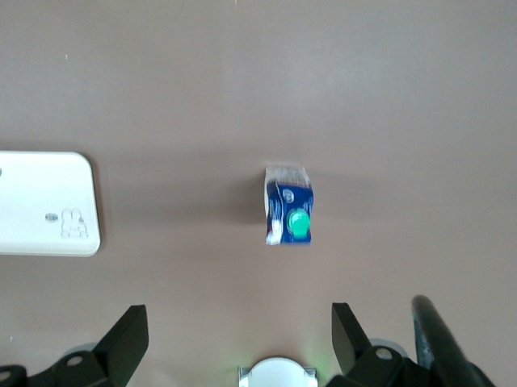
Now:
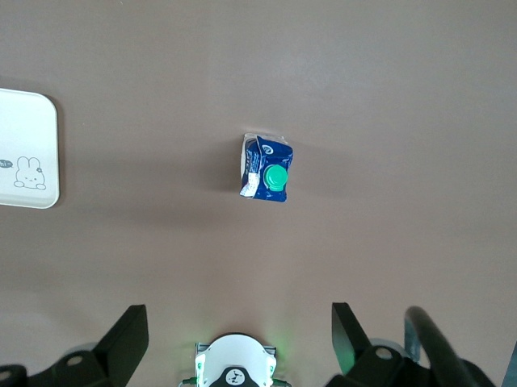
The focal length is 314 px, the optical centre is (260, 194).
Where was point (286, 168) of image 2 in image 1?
[308, 212]
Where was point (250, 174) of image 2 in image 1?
[274, 221]
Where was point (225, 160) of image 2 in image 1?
[250, 194]
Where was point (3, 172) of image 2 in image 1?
[51, 224]
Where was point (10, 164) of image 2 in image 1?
[56, 217]
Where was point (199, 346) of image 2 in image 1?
[242, 369]
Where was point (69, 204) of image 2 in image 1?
[110, 249]
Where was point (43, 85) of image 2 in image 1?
[77, 144]
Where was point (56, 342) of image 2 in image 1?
hidden
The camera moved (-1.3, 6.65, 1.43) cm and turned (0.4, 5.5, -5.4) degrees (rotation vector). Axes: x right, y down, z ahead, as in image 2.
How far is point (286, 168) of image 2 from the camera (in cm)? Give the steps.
Same point in image 1: (308, 212)
Lens distortion: small
Without the rotation = (308, 212) rotated by (-0.4, -5.5, 5.4) degrees = (276, 217)
Parallax in y = 217 - 168 = 49 px
Pixels from centre = 217 - 194 = 23 px
Depth = (focal length * move down - pixels from centre * move ahead) / parallax = (314 * 6.65 - 23 * 1.43) / 49 = (2088.1 - 32.89) / 49 = 2055.21 / 49 = 41.9 cm
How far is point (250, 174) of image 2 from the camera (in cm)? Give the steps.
Same point in image 1: (274, 221)
Lens distortion: small
Without the rotation = (274, 221) rotated by (-0.4, -5.5, 5.4) degrees = (241, 223)
Parallax in y = 223 - 174 = 49 px
Pixels from centre = 223 - 194 = 29 px
Depth = (focal length * move down - pixels from centre * move ahead) / parallax = (314 * 6.65 - 29 * 1.43) / 49 = (2088.1 - 41.47) / 49 = 2046.63 / 49 = 41.8 cm
